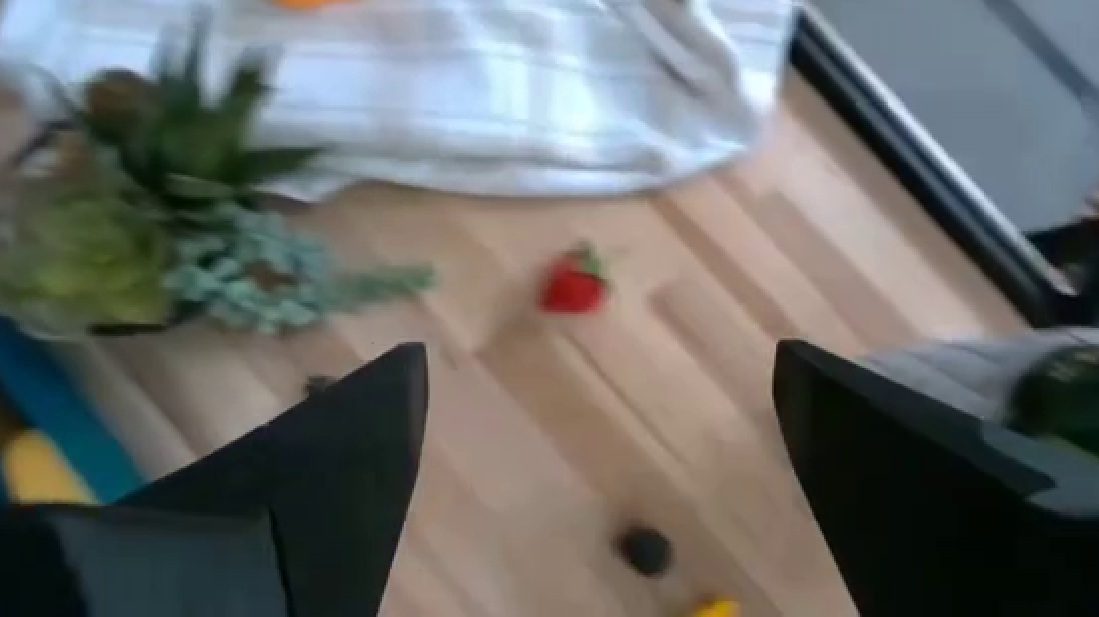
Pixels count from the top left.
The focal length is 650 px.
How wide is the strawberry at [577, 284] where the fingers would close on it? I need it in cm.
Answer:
3.0 cm
